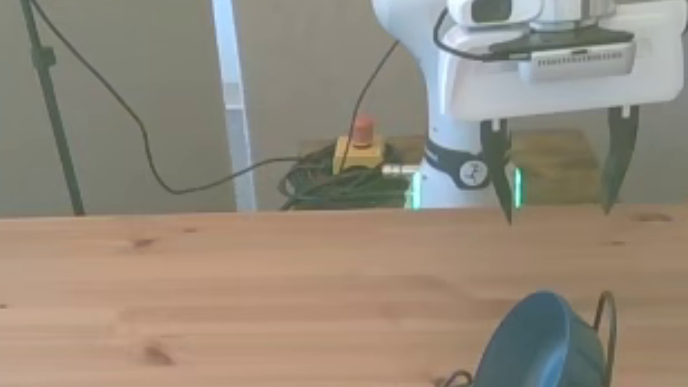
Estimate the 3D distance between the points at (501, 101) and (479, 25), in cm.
7.0
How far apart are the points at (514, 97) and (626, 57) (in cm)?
9.2
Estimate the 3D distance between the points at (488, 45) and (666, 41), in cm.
14.1
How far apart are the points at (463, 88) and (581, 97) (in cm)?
9.7
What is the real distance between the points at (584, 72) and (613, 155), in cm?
8.1
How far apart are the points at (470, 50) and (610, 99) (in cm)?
12.4
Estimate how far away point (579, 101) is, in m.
0.710
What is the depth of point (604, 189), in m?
0.763
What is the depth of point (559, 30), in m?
0.672
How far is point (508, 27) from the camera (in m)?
0.678
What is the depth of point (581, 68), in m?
0.698
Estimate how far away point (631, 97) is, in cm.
70.9
